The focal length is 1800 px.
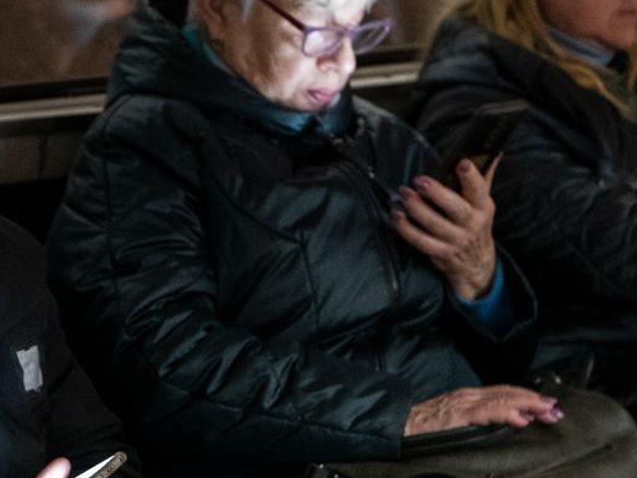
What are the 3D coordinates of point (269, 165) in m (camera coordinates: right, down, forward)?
(-0.08, -0.12, 2.98)

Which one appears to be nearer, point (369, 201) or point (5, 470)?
point (5, 470)

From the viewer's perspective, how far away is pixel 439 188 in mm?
3040

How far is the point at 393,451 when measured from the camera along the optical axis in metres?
2.79

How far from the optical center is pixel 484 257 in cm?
311

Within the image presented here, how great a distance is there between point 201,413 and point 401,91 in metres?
1.43

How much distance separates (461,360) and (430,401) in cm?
27

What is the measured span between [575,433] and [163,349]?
26.1 inches

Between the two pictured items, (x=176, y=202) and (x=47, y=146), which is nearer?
(x=176, y=202)

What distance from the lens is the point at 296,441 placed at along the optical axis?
2794 mm

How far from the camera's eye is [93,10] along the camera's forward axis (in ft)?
12.0

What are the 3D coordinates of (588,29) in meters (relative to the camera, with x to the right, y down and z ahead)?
(0.56, -0.43, 3.76)

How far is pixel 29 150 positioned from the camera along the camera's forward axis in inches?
133

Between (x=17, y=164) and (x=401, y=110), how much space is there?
0.85m

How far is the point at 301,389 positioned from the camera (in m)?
2.79

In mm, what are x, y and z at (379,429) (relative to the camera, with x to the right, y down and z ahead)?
(94, 295, 2794)

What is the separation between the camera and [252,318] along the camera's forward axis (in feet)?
9.59

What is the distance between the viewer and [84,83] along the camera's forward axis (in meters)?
3.62

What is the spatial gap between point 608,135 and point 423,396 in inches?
31.1

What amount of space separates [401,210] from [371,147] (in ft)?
0.48

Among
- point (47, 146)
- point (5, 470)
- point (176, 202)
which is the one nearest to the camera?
point (5, 470)

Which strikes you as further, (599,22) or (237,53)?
(599,22)

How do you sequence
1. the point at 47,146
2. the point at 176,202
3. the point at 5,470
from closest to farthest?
the point at 5,470 < the point at 176,202 < the point at 47,146
